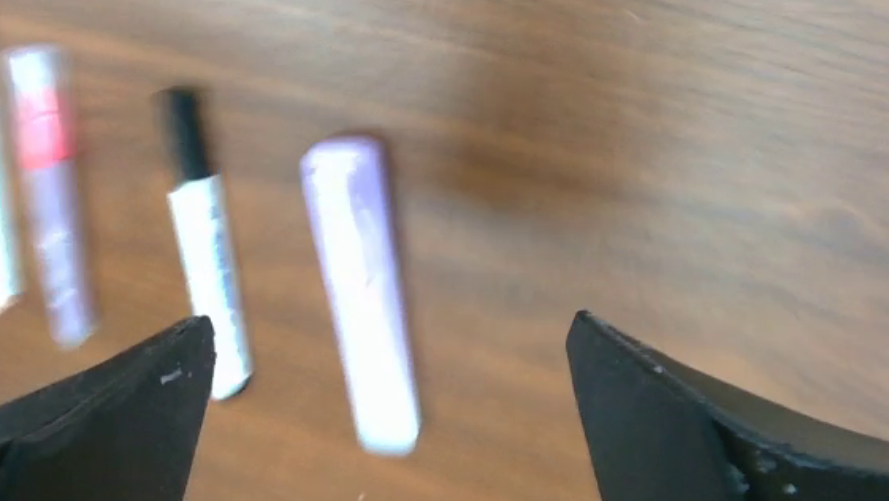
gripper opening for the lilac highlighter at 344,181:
2.4 cm
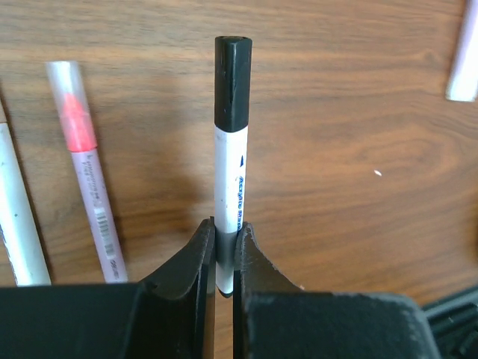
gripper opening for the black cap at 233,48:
1.1 cm
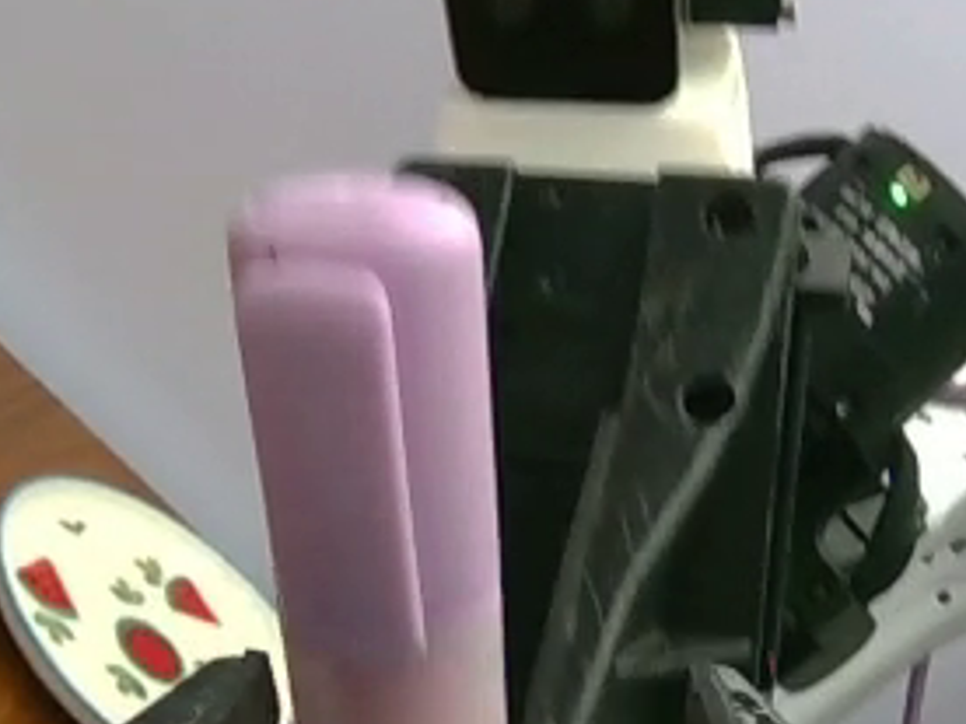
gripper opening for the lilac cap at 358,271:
2.2 cm
